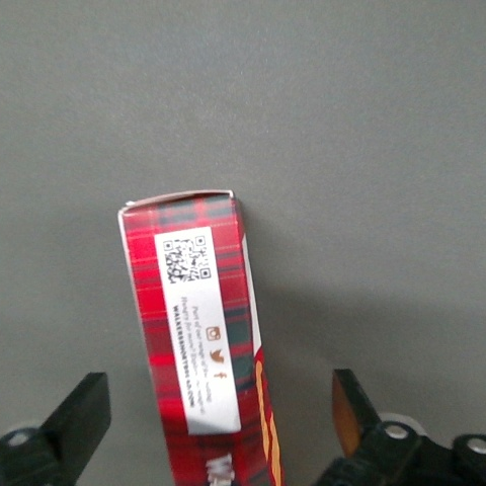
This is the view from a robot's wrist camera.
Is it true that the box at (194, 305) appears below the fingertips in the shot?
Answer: no
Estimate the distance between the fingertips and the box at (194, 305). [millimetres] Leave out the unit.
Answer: 45
